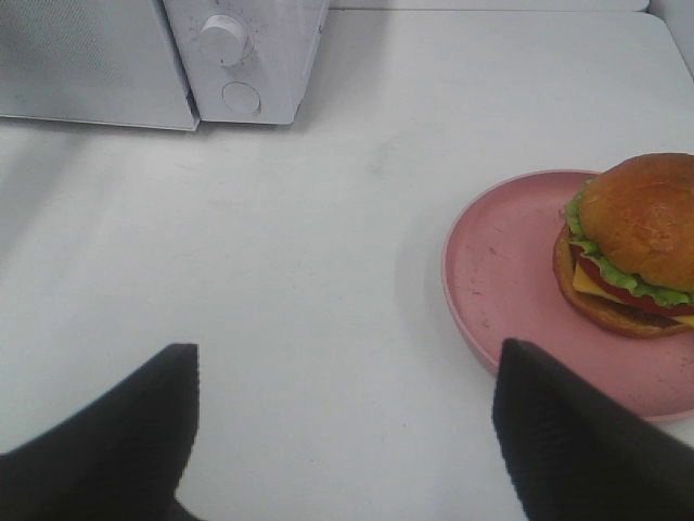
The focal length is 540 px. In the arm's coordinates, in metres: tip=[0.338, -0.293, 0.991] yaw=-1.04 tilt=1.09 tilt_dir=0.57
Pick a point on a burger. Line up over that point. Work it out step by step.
Burger: pixel (640, 233)
Spot straight below the gripper: below the picture
Offset right in the picture ≈ 0.171 m
Offset up in the picture ≈ 0.161 m
Picture right, in the arm's axes = (cos(yaw), sin(yaw)) = (cos(-1.04), sin(-1.04)) = (0.506, -0.862)
Picture up, in the arm's axes = (-sin(yaw), cos(yaw)) = (0.862, 0.506)
Move = offset right × picture right + offset up × picture up = 0.171 × (0.506, -0.862) + 0.161 × (0.862, 0.506) = (0.225, -0.066) m
Target = tip + move = (0.338, -0.293) + (0.225, -0.066) = (0.563, -0.359) m
Length of the move = √(0.225² + (-0.066)²) = 0.234 m
Lined up already (within 0.02 m)? 0.234 ≥ 0.02, so no
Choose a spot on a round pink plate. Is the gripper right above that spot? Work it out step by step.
Round pink plate: pixel (510, 271)
Spot straight below the gripper: below the picture
Offset right in the picture ≈ 0.117 m
Offset up in the picture ≈ 0.200 m
Picture right, in the arm's axes = (cos(yaw), sin(yaw)) = (cos(-1.04), sin(-1.04)) = (0.506, -0.862)
Picture up, in the arm's axes = (-sin(yaw), cos(yaw)) = (0.862, 0.506)
Move = offset right × picture right + offset up × picture up = 0.117 × (0.506, -0.862) + 0.200 × (0.862, 0.506) = (0.232, 0.000) m
Target = tip + move = (0.338, -0.293) + (0.232, 0.000) = (0.570, -0.293) m
Length of the move = √(0.232² + 0.000²) = 0.232 m
Lined up (within 0.02 m)? 0.232 ≥ 0.02, so no
